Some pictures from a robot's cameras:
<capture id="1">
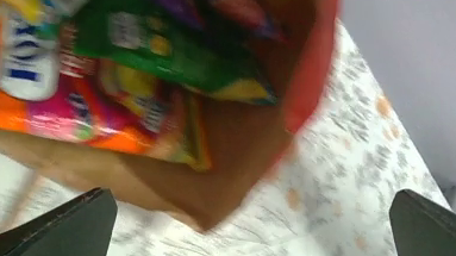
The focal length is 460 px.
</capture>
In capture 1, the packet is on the left.
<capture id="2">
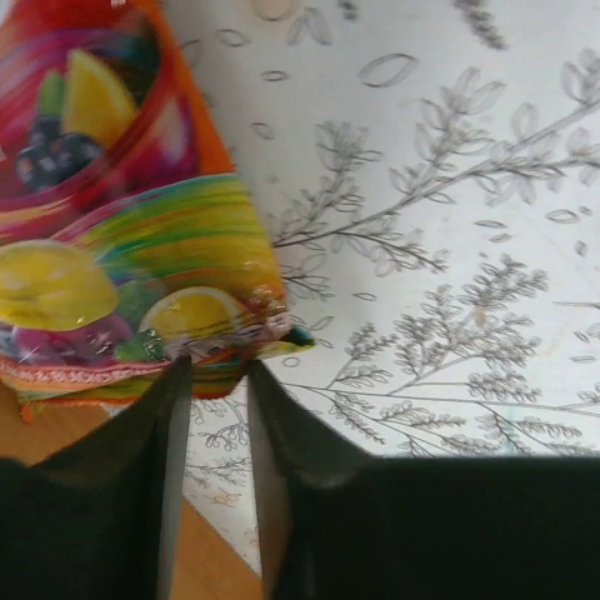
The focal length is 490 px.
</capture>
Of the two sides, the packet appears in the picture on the left.
